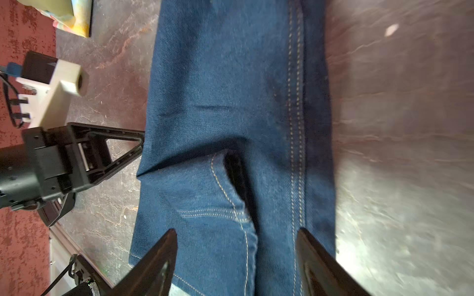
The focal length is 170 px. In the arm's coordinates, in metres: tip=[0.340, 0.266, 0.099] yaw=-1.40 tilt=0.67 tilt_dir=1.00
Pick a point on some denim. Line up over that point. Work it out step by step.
Denim: pixel (241, 37)
Spot straight below the gripper: (278, 195)
Gap right in the picture ≈ -0.021 m
Gap up in the picture ≈ 0.135 m
Picture right, in the arm's axes = (cos(yaw), sin(yaw)) = (cos(-1.40), sin(-1.40)) = (0.170, -0.985)
Picture up, in the arm's axes = (-sin(yaw), cos(yaw)) = (0.985, 0.170)
Move = gap right · picture right + gap up · picture up = -0.021 · (0.170, -0.985) + 0.135 · (0.985, 0.170) = (0.129, 0.044) m
Goal = tip + move = (0.340, 0.266) + (0.129, 0.044) = (0.469, 0.310) m
Distance to move = √(0.129² + 0.044²) = 0.136 m
Lined up before the move (within 0.02 m)? 0.136 ≥ 0.02, so no
